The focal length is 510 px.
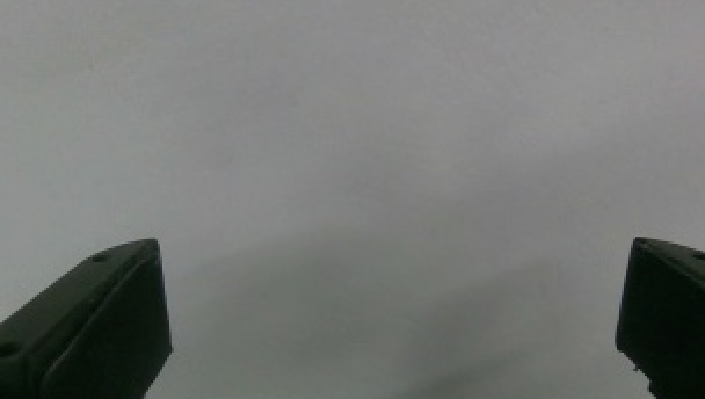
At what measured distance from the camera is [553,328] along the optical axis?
0.158 meters

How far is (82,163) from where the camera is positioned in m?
0.145

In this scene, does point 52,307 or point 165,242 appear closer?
point 52,307

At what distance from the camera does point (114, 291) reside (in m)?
0.074

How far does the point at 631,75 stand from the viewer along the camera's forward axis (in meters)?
0.152

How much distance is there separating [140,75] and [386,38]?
0.231 feet

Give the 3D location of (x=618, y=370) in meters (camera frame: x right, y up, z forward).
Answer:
(0.086, -0.055, 0.161)

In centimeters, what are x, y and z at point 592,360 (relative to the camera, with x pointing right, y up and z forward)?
(7.7, -5.2, 16.0)

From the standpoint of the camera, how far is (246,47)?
5.68 inches

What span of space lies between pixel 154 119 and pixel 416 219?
0.082m

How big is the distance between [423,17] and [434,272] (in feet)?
0.245

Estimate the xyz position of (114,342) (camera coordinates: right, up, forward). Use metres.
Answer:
(-0.035, -0.021, 0.073)

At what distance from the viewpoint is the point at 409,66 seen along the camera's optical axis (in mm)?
148

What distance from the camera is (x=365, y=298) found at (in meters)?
0.154

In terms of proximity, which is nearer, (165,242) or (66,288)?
(66,288)

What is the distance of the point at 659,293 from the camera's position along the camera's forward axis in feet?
0.282

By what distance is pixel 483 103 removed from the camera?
0.150 meters

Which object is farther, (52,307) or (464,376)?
(464,376)

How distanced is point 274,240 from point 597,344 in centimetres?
10.8

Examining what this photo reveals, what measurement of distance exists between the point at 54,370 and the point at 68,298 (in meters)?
0.013

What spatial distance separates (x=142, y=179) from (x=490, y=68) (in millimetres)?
106
